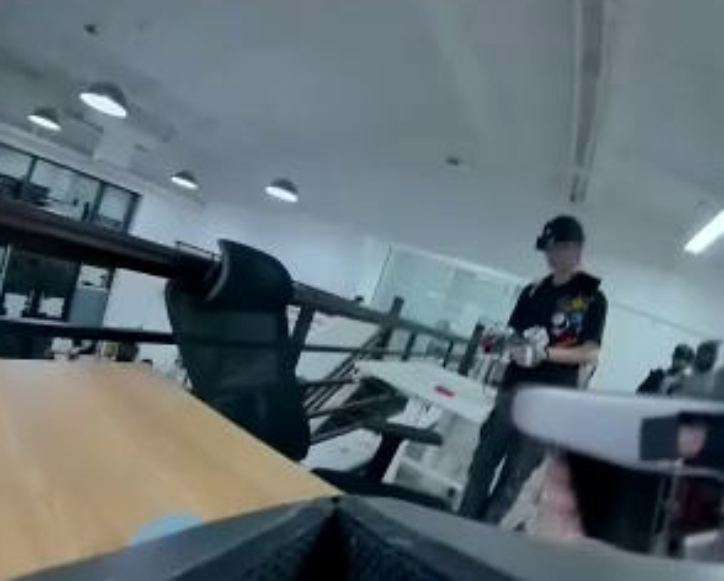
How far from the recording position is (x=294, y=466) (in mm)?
558

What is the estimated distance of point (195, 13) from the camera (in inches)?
125.01

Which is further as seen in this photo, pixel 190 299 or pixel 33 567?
pixel 190 299

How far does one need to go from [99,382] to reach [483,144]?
4936 mm

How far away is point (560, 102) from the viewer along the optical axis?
3.26 metres

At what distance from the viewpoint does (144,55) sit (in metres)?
4.04

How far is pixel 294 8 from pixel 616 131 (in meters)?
3.31

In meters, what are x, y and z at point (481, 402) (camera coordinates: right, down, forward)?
(0.597, 0.548, 1.755)

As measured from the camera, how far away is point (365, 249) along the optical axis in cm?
597.3

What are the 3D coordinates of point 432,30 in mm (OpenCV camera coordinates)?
(648, -2287, 2912)

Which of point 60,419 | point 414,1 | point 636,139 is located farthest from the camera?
point 636,139

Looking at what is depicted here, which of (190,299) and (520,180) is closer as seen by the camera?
(190,299)

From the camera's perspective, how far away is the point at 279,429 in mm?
963

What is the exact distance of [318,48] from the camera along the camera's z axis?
3520 mm

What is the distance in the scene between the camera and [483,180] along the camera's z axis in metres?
5.42

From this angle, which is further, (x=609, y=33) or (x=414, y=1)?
(x=414, y=1)

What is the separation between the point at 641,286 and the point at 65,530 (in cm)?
597.9

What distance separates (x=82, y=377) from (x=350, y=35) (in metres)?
3.78

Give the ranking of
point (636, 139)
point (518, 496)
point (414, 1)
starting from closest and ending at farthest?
point (518, 496), point (414, 1), point (636, 139)

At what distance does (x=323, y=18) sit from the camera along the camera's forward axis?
10.031 feet

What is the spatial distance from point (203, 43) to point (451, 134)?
10.591 feet

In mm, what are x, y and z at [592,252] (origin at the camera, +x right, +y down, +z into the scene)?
(3225, -556, 4817)

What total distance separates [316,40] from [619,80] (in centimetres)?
281.7
